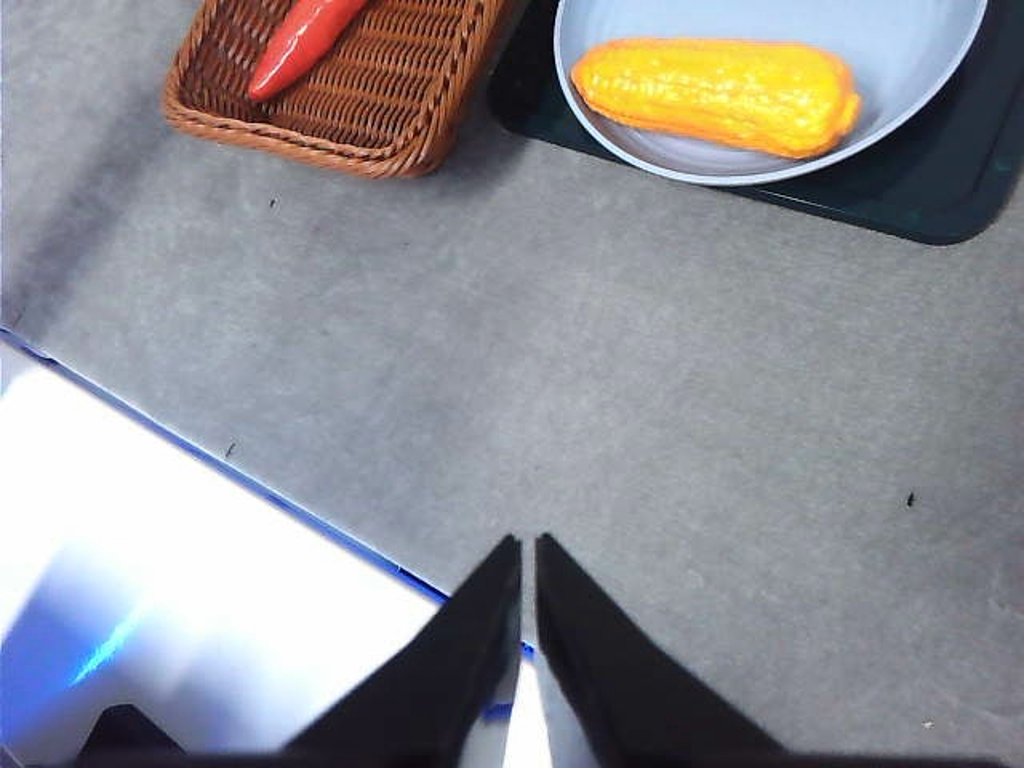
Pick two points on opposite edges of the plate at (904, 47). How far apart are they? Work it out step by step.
True span ≈ 16.5 cm
Opposite edges: (565, 92), (935, 92)
Apparent span = 935 − 565 = 370 px
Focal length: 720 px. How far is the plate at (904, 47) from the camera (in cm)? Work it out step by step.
Distance = focal length × true span ÷ apparent span = 720 × 16.5 ÷ 370 = 32.1 cm
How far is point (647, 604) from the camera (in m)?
0.316
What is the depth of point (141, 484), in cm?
42.3
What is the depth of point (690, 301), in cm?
34.7
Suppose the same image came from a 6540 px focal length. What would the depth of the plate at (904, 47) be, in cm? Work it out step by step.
Distance = focal length × true span ÷ apparent span = 6540 × 16.5 ÷ 370 = 291.6 cm
